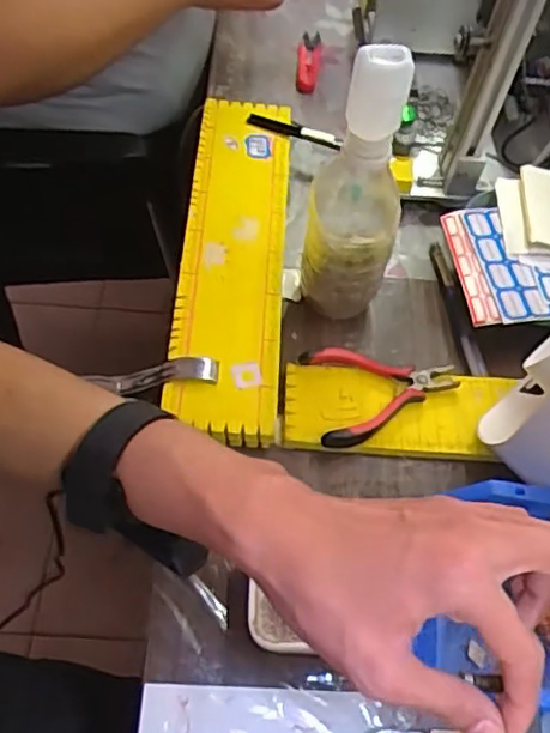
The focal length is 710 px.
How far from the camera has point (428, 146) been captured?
0.672 meters

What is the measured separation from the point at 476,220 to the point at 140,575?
797 mm

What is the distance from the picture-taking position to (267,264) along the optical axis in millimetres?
572

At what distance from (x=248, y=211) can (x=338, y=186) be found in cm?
10.1

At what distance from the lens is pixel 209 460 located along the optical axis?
317 mm

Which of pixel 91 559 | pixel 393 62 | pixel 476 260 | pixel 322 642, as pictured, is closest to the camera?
pixel 322 642

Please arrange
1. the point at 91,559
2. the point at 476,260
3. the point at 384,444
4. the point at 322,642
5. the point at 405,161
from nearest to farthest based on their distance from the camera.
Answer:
the point at 322,642
the point at 384,444
the point at 476,260
the point at 405,161
the point at 91,559

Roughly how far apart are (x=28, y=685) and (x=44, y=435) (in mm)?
303

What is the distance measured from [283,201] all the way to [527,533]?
40.5 cm

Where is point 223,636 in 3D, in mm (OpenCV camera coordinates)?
(-32, 168, 437)

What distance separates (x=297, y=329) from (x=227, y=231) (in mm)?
100

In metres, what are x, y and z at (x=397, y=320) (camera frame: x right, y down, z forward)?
(0.101, -0.038, 0.584)

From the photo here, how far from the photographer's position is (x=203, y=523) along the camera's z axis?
0.302 m

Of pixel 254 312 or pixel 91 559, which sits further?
pixel 91 559

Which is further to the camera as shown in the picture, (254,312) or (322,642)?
(254,312)

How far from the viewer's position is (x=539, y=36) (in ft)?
2.018

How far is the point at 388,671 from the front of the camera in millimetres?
269

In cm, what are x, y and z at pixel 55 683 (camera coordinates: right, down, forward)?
(-17.0, 24.5, 54.5)

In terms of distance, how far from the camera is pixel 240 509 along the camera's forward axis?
0.297 meters

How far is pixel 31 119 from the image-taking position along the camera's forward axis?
727 mm

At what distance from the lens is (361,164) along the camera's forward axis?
469 millimetres

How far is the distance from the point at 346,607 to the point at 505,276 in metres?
0.381

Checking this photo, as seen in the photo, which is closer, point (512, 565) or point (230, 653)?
point (512, 565)
